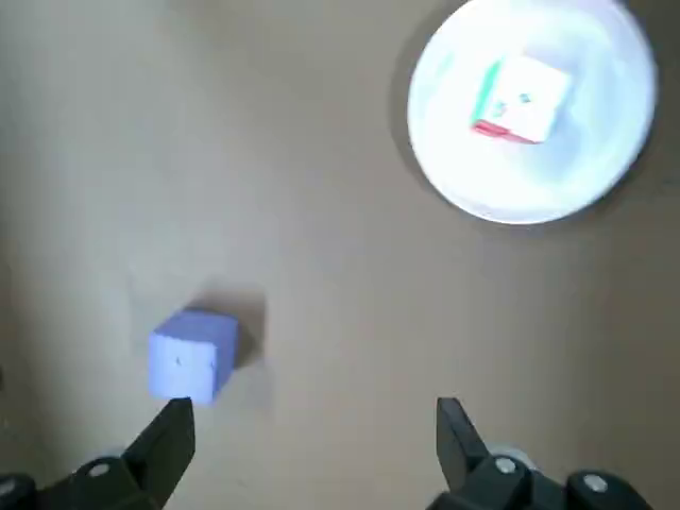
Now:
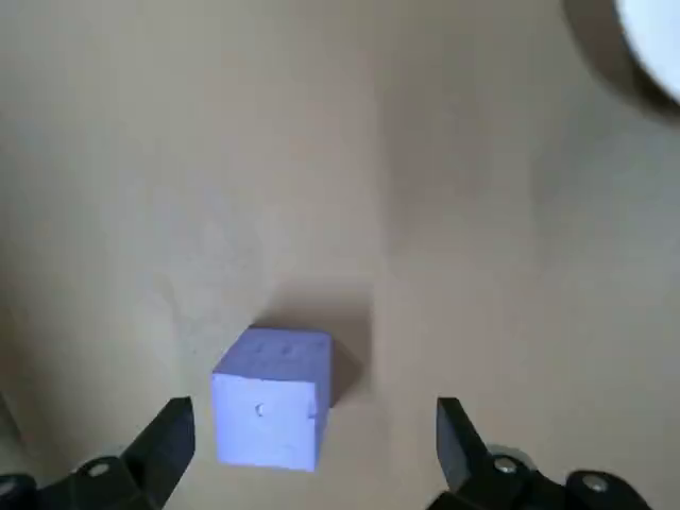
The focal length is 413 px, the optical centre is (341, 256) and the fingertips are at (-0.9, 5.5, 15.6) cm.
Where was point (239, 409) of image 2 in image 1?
[166, 359]
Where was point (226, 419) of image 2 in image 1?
[157, 363]
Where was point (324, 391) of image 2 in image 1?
[228, 355]
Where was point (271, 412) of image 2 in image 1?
[187, 363]
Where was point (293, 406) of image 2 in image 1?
[202, 359]
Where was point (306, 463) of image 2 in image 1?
[206, 397]
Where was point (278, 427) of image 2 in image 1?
[191, 373]
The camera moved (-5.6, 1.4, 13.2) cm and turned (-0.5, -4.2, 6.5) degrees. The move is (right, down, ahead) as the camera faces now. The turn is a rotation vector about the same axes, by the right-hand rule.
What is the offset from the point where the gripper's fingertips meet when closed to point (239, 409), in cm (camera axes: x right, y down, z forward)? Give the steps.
In image 1: (166, 359)
Lens distortion: small
Without the rotation = (166, 359) rotated by (0.5, 4.2, -6.5) degrees = (213, 369)
Disparity in y = 369 - 409 = -40 px
Pixels from centre = 369 - 256 = 113 px
Depth = (focal length · move down - pixels from centre · move ahead) / disparity = (413 · 1.4 - 113 · 13.2) / (-40) = (578.2 - 1491.6) / (-40) = -913.4 / (-40) = 22.8 cm
Right of the camera = (x - centre x) · depth / focal length = (239 - 341) · 22.8 / 413 = -5.6 cm
Down from the camera = (y - centre y) · depth / focal length = (409 - 256) · 22.8 / 413 = 8.4 cm
From the fingertips = (right, down, depth) - fingertips = (-5.6, 8.4, 22.8) - (-0.9, 5.5, 15.6) = (-4.7, 2.9, 7.2) cm
Would the fingertips close on that exact spot? no
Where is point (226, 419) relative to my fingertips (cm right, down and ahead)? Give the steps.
In image 1: (157, 363)
Lens distortion: small
Without the rotation = (157, 363) rotated by (0.5, 4.2, -6.5) degrees = (205, 374)
Disparity in y = 374 - 419 = -45 px
Pixels from centre = 374 - 256 = 118 px
Depth = (focal length · move down - pixels from centre · move ahead) / disparity = (413 · 1.4 - 118 · 13.2) / (-45) = (578.2 - 1557.6) / (-45) = -979.4 / (-45) = 21.8 cm
Right of the camera = (x - centre x) · depth / focal length = (226 - 341) · 21.8 / 413 = -6.1 cm
Down from the camera = (y - centre y) · depth / focal length = (419 - 256) · 21.8 / 413 = 8.6 cm
From the fingertips = (right, down, depth) - fingertips = (-6.1, 8.6, 21.8) - (-0.9, 5.5, 15.6) = (-5.2, 3.1, 6.2) cm
Would the fingertips close on that exact spot? no
